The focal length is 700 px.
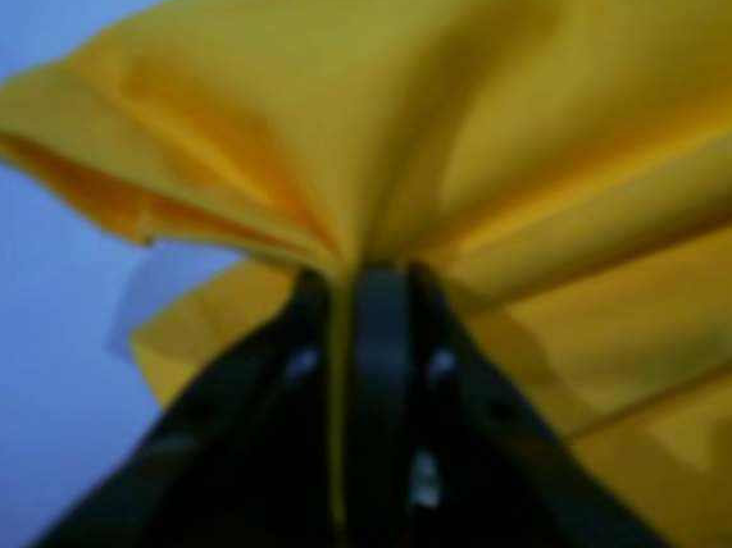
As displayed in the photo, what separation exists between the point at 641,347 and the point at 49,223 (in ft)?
0.54

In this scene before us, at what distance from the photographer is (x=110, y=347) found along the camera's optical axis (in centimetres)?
19.6

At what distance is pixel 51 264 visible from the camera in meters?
0.20

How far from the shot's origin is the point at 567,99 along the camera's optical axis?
136 mm

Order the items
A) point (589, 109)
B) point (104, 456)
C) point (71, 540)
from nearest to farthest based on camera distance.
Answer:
1. point (71, 540)
2. point (589, 109)
3. point (104, 456)

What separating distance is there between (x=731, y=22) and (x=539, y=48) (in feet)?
0.12

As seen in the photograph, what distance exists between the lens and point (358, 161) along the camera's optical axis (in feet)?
0.41

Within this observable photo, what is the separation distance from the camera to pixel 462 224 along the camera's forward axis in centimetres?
13.6

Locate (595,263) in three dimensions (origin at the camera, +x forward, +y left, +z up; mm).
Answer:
(138, -45, 2)

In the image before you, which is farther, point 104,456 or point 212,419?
point 104,456

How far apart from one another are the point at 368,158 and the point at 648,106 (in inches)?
2.20

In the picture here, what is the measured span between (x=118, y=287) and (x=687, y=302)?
0.15 m

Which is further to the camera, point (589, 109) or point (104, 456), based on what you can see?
point (104, 456)

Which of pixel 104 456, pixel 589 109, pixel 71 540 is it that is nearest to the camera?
pixel 71 540

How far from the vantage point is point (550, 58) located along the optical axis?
0.450ft

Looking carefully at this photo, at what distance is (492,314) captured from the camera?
14.0 centimetres

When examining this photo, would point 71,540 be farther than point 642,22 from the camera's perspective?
No

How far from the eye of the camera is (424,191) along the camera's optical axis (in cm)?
13.2

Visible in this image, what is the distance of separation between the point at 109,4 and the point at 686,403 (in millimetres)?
183

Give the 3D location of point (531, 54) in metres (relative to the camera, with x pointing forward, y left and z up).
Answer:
(0.137, -0.031, 0.041)

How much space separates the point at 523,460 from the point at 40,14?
198 millimetres

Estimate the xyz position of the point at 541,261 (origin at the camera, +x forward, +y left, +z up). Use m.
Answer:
(0.137, -0.034, 0.002)

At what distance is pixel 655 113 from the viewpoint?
0.14 m
